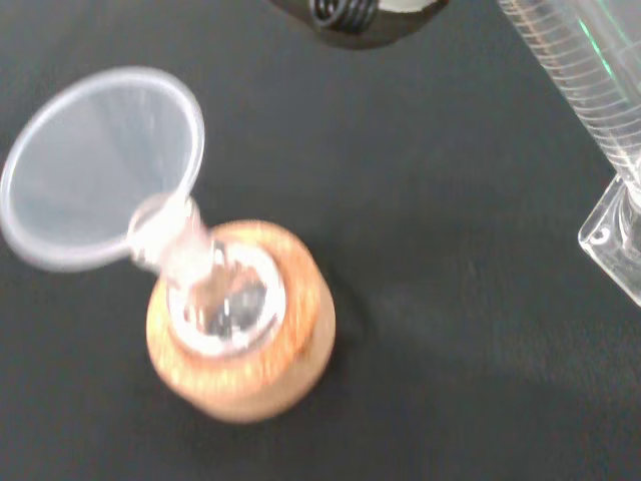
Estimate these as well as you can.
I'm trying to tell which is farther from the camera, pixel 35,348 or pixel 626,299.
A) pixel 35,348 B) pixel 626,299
A)
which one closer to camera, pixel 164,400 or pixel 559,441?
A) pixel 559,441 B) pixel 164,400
A)
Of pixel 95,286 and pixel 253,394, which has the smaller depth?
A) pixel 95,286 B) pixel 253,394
B)
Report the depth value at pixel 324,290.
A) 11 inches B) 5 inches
A)
